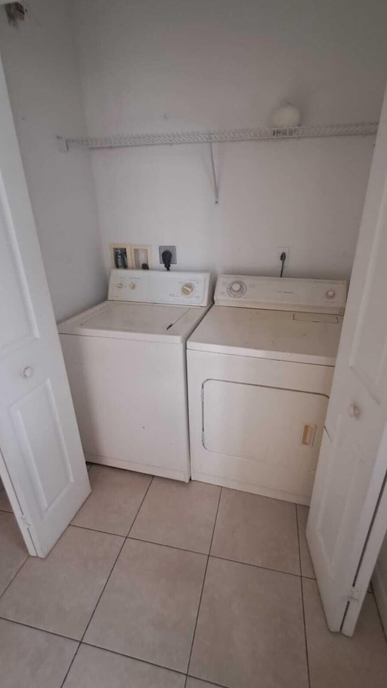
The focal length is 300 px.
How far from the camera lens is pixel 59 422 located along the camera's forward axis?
136cm

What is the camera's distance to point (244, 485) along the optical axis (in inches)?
64.7

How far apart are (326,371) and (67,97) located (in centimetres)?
195

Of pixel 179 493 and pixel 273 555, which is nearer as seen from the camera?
pixel 273 555

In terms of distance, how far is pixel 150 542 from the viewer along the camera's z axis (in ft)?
4.67

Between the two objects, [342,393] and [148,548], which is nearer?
[342,393]

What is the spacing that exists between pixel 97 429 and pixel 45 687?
969 millimetres

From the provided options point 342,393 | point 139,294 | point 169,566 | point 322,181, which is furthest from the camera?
point 139,294

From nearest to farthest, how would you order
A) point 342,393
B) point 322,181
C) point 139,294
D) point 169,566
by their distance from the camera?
point 342,393 → point 169,566 → point 322,181 → point 139,294

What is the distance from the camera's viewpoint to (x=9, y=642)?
3.62 feet

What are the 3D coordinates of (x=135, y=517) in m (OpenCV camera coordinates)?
(-0.30, 0.89, 1.55)

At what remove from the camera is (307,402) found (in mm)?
1311

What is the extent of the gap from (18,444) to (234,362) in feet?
3.03

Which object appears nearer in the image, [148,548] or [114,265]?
[148,548]

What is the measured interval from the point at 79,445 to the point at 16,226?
3.41ft

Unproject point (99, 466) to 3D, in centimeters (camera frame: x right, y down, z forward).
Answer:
(-58, 76, 187)

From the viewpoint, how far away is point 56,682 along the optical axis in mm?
1002

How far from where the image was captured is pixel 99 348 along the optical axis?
1.48 m

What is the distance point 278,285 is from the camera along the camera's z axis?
1.74 meters

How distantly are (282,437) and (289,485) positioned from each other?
308 millimetres

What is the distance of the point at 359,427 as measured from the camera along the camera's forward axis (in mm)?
892

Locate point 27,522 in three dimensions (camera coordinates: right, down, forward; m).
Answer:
(-0.69, 0.75, 1.26)

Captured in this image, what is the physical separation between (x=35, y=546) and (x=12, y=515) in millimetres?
367
